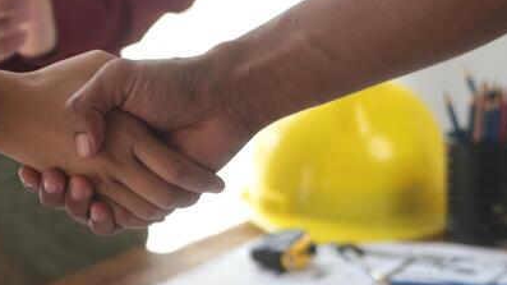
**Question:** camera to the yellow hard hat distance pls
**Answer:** About 2.79 m.

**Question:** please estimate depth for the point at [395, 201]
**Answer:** About 2.80 m.

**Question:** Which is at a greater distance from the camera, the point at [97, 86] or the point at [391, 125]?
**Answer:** The point at [391, 125].

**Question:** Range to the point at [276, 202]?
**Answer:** About 2.80 m.

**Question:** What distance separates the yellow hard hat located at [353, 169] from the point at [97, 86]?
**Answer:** About 0.52 m.

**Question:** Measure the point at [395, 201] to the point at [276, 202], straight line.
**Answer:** About 0.15 m.

